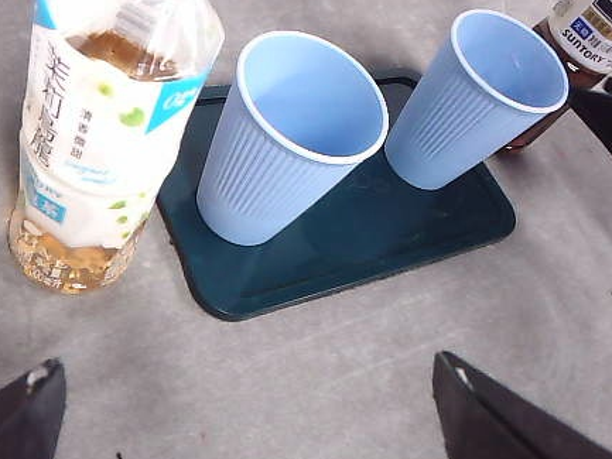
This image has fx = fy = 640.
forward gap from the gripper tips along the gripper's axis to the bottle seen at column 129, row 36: 10.6 cm
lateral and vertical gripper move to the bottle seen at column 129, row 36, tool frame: 3.9 cm left, 5.5 cm up
